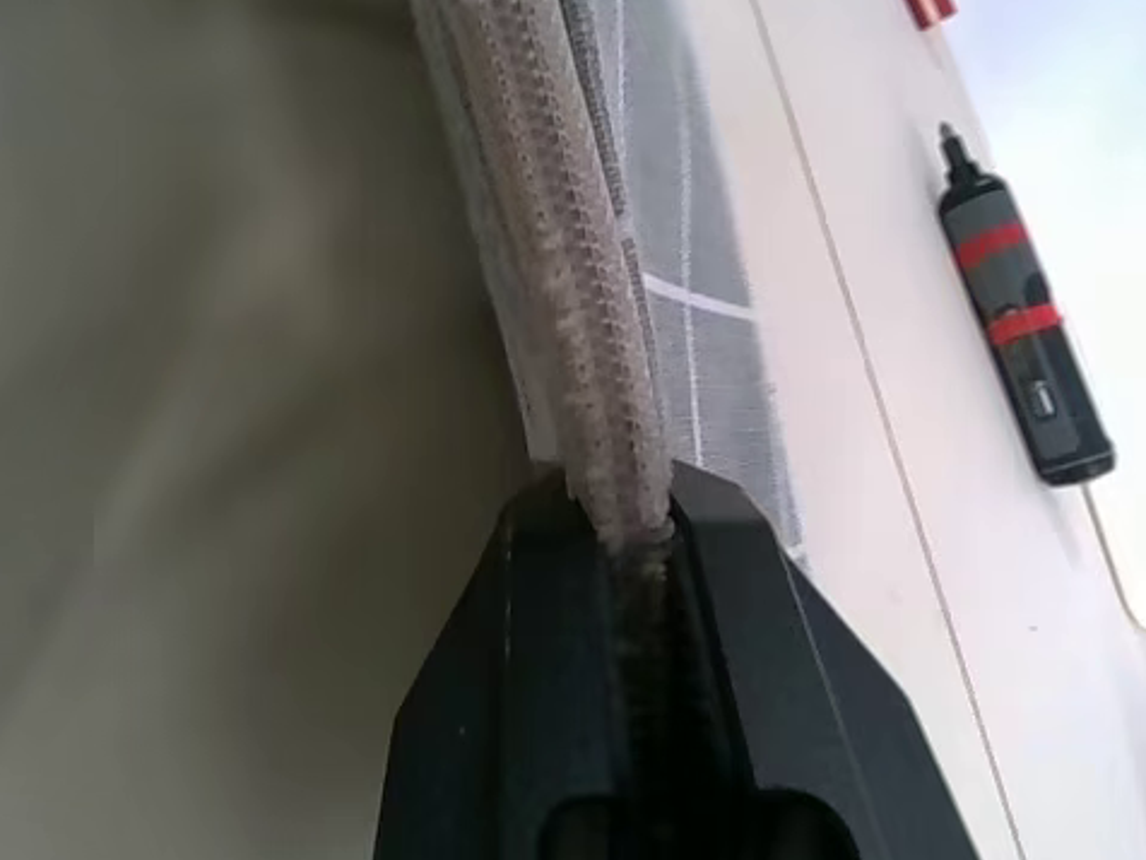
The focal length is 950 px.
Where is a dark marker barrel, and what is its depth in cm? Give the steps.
Pixel: (993, 246)
Endpoints: (978, 317), (1048, 290)
Size in pixels = √((1048 − 978)² + (317 − 290)²) = 75 px
Physical size ≈ 3.4 cm
Depth = focal length × physical size / size in pixels = 950 × 3.4 / 75 = 43.1 cm
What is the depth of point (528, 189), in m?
0.07
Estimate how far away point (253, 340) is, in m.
0.11
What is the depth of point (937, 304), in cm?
40.7
